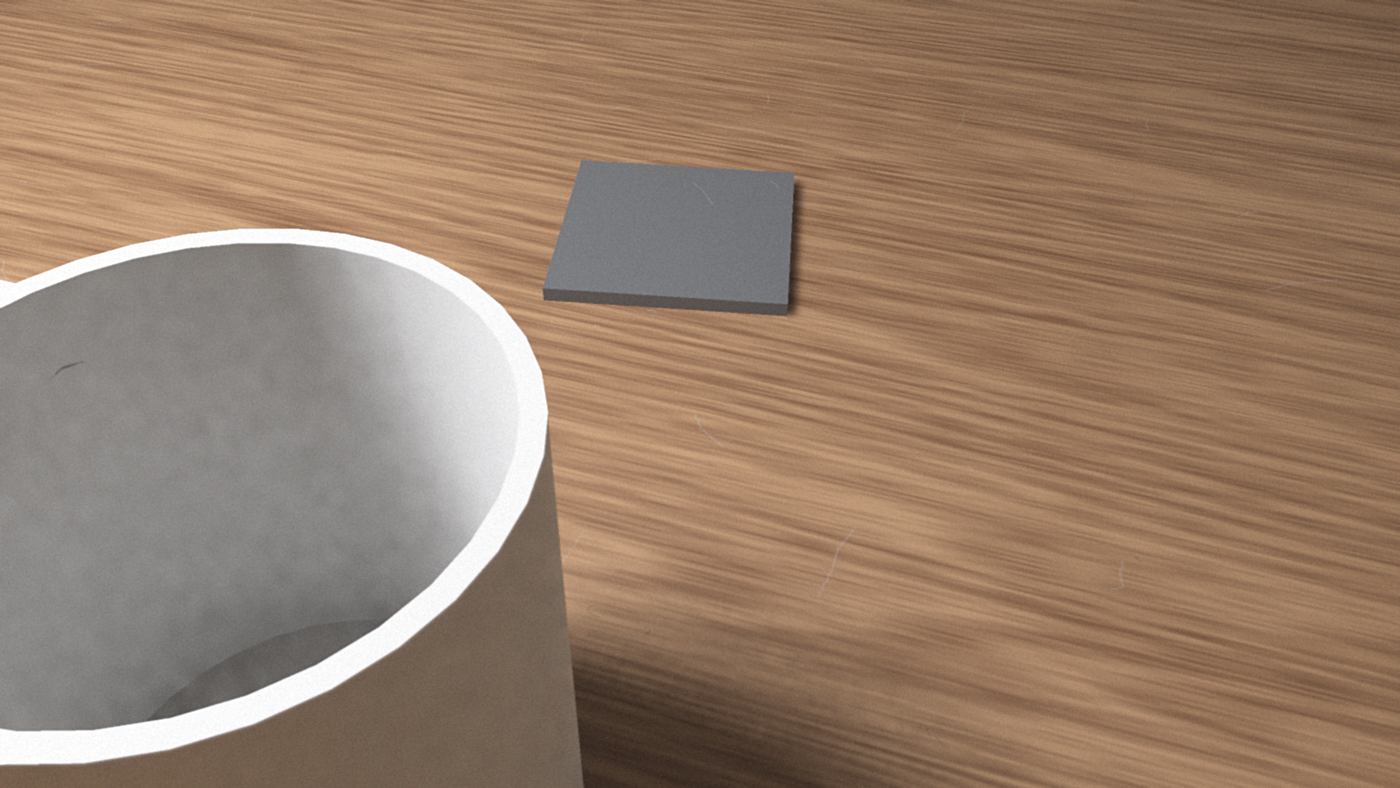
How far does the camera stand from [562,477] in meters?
0.24

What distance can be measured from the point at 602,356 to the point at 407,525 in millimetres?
87

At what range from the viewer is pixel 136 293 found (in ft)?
0.51

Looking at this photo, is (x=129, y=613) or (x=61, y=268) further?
(x=129, y=613)

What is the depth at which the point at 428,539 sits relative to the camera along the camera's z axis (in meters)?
0.19

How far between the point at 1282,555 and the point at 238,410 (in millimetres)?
189

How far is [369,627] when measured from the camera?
20.7 centimetres

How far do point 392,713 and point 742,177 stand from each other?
0.23 metres

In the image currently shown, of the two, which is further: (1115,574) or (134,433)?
(1115,574)

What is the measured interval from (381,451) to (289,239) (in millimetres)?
38

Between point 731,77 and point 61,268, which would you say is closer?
point 61,268

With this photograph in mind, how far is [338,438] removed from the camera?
0.586ft

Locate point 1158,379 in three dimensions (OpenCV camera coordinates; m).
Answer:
(0.102, -0.003, 0.265)

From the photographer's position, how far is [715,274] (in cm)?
28.6

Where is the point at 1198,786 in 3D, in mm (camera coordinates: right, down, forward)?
(80, 63, 192)

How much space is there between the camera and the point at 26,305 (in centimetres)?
14.6

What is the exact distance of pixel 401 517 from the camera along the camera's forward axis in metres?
0.19
